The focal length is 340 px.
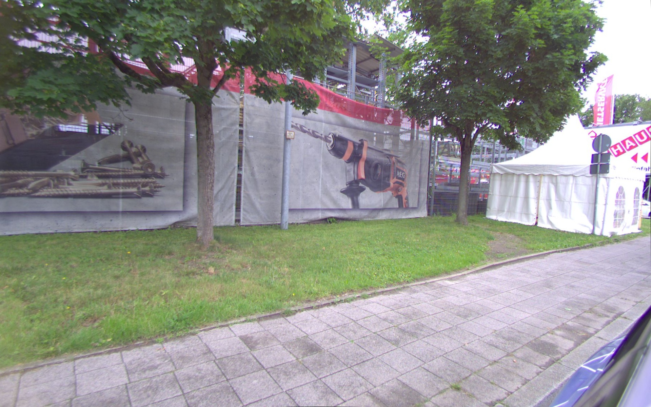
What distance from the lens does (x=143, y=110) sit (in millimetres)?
7348

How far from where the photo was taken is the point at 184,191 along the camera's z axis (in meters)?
7.97

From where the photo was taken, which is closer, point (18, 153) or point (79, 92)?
point (79, 92)

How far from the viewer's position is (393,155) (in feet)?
39.7

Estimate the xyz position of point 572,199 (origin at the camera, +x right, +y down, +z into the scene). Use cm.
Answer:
(890, 1, 1192)

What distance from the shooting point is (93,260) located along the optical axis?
4.77 meters

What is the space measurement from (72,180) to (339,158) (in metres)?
6.87

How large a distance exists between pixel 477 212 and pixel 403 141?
678cm

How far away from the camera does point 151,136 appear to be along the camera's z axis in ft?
24.4

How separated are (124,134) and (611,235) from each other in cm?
1407

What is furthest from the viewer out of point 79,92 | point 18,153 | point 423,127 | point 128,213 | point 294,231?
point 423,127

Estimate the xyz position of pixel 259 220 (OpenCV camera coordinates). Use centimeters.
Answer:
(-167, 56, 917)

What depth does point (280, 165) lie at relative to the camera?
942cm

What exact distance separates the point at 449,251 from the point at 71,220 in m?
7.70

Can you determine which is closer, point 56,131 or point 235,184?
point 56,131

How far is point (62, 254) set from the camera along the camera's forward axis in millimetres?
4921

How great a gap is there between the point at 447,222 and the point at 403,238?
3464 millimetres

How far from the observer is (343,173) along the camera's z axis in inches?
425

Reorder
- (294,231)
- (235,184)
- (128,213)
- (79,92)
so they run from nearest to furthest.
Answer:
1. (79,92)
2. (128,213)
3. (294,231)
4. (235,184)

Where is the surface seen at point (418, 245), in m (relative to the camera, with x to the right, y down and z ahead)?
(2.14, 0.97, 7.40)

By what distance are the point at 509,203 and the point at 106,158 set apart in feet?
45.7

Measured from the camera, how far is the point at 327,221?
34.6ft

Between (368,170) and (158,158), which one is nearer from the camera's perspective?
(158,158)
